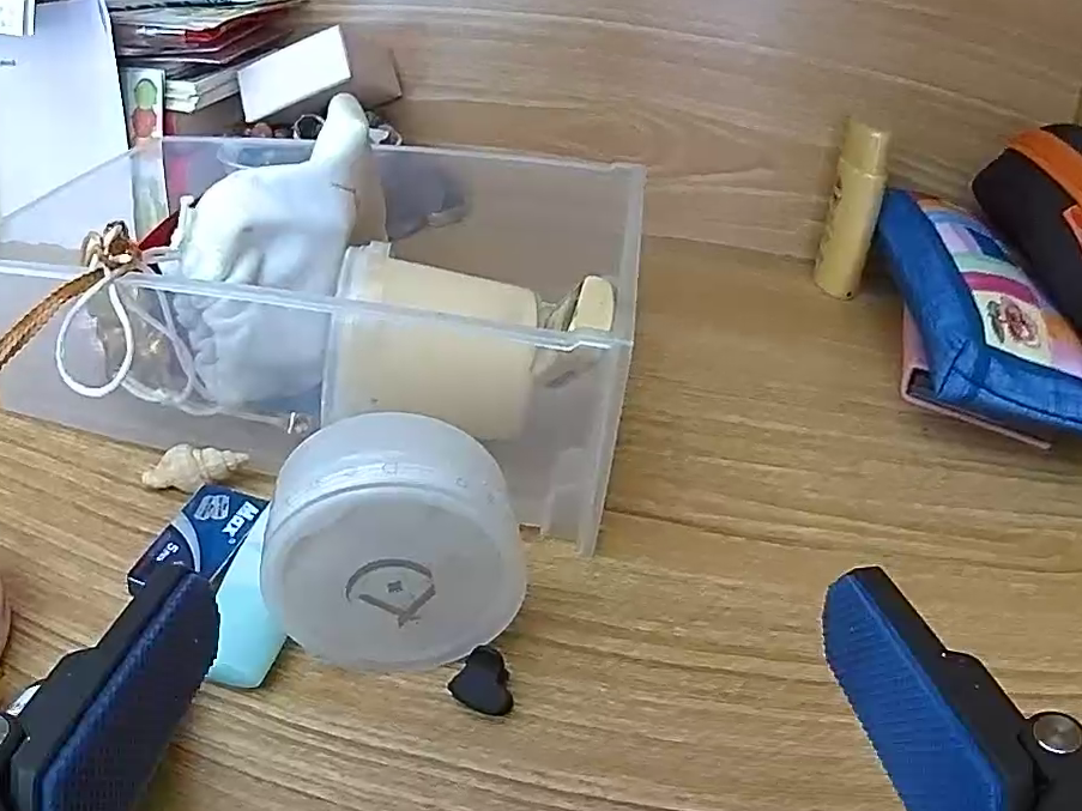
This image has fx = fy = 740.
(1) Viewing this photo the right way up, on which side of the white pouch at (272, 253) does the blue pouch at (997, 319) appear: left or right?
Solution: right
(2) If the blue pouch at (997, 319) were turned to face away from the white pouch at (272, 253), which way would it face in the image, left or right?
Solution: right
